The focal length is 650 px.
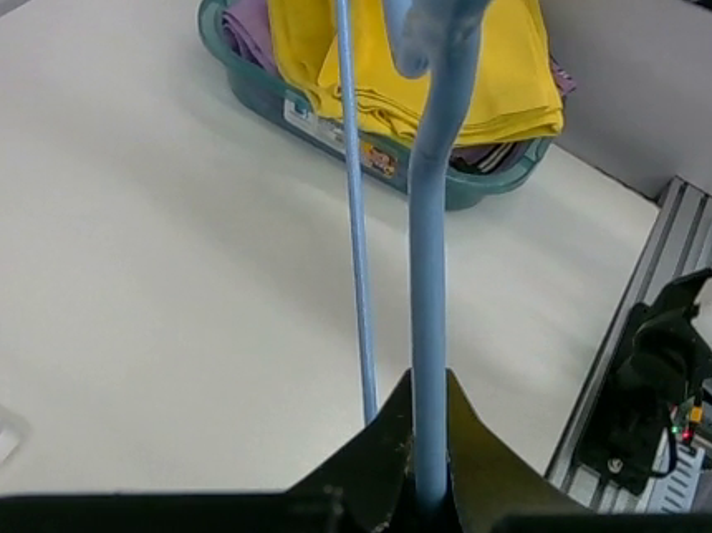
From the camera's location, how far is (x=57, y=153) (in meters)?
0.642

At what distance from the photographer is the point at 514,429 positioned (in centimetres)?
56.4

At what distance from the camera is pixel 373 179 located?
68.7 cm

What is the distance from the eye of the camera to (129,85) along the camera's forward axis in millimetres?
701

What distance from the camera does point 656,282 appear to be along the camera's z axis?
0.681 meters

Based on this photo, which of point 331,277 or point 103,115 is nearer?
point 331,277

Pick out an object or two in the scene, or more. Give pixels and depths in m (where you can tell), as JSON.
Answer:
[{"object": "blue hanger", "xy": [426, 235]}, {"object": "yellow trousers", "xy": [510, 76], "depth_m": 0.633}, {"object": "basket", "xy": [239, 67], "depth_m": 0.634}]

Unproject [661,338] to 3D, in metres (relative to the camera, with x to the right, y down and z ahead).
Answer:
(0.249, 0.059, 0.502)

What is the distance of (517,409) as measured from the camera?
0.575 metres

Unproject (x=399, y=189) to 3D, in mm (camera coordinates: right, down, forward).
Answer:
(47, -80, 681)

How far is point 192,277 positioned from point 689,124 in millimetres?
573

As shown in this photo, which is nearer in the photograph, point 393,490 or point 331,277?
point 393,490

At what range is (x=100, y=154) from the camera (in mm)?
649

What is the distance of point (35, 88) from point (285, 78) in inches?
9.75

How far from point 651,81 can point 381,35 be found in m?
0.313

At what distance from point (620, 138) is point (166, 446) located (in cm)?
62.2

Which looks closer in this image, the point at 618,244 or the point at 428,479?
the point at 428,479

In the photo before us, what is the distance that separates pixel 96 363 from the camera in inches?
21.25
